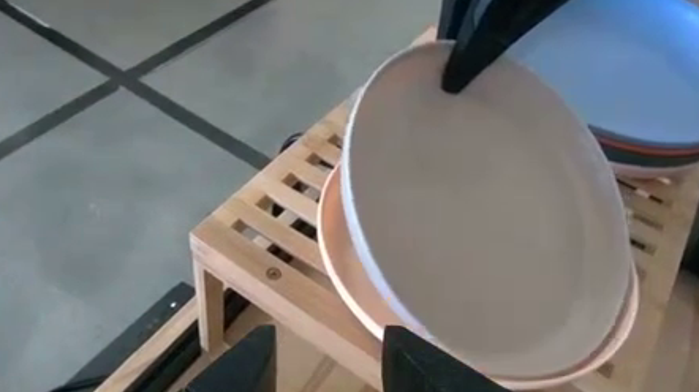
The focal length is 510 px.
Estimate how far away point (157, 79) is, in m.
2.02
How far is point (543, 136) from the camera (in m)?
0.31
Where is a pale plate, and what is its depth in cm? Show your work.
Position in the image: (484, 206)
Opposite edges: (364, 87), (603, 338)
Size in pixels = sqrt((603 - 364)**2 + (338 - 87)**2) = 347 px
Physical size ~ 17.9 cm
Distance from the camera = focal length * physical size / size in pixels = 510 * 17.9 / 347 = 26.3 cm
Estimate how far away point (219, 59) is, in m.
2.14
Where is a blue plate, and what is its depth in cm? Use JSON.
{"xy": [650, 67], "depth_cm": 39.6}
